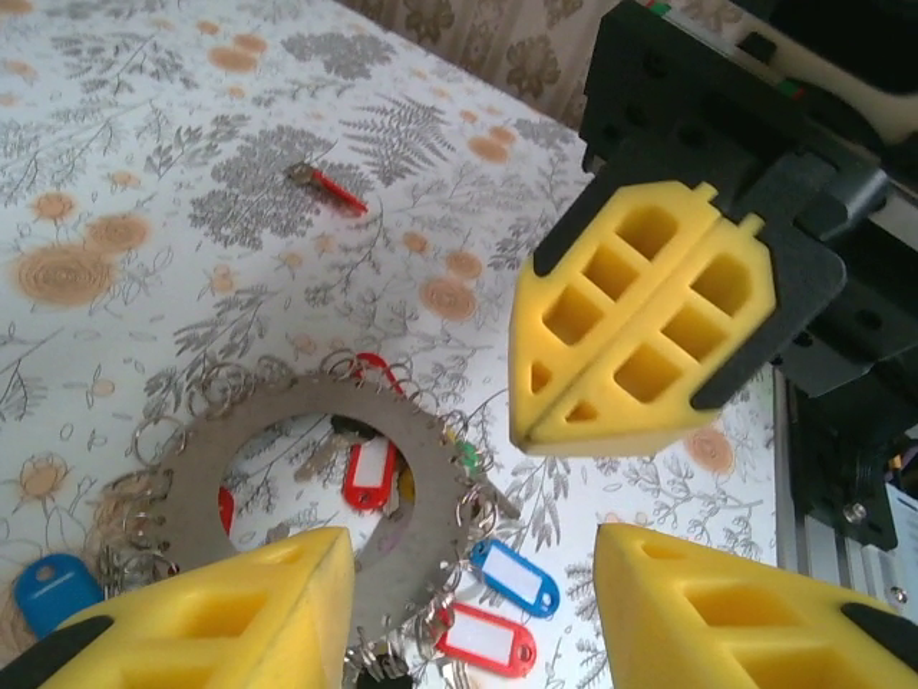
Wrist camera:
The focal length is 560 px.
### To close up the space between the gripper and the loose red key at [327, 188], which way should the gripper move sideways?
left

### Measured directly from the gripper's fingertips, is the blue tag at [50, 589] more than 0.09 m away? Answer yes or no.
yes

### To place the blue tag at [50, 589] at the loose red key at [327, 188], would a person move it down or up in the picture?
up

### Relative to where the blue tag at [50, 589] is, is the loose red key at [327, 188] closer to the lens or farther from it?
farther

